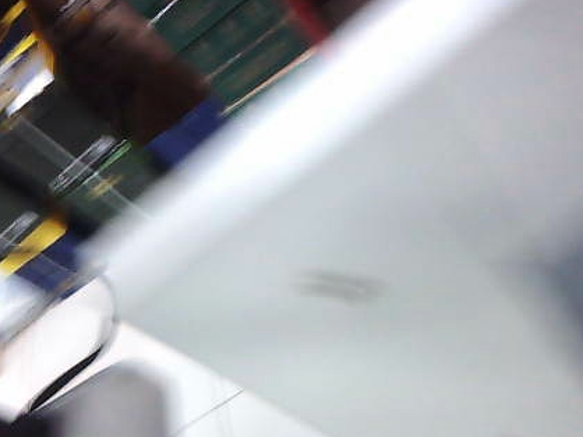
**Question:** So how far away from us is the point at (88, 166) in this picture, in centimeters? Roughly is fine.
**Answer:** Somewhere near 99 cm.

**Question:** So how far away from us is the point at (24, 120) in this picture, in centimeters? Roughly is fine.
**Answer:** Somewhere near 92 cm.

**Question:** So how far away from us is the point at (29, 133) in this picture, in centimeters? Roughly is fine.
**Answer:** Somewhere near 94 cm.

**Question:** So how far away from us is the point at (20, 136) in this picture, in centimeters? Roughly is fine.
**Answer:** Somewhere near 94 cm.

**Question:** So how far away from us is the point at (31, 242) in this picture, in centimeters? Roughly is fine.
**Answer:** Somewhere near 103 cm.

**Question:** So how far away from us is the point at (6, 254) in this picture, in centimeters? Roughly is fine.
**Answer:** Somewhere near 103 cm.

